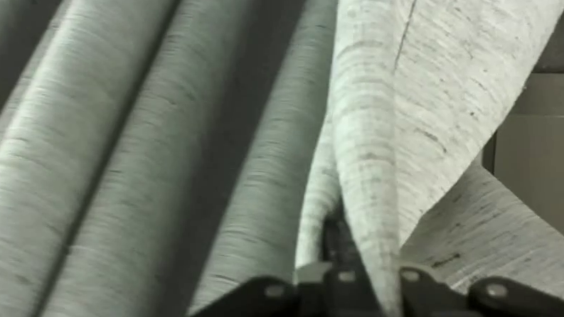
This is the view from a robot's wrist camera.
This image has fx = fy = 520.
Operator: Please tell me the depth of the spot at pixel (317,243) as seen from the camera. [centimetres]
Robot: 16.7
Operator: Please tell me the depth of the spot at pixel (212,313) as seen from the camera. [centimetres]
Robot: 11.0
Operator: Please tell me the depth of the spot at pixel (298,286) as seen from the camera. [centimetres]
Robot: 12.8
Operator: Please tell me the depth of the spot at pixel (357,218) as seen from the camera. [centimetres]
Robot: 14.1
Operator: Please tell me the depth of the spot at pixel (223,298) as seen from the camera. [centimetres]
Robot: 11.2
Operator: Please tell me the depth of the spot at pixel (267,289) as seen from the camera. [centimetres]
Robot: 11.8
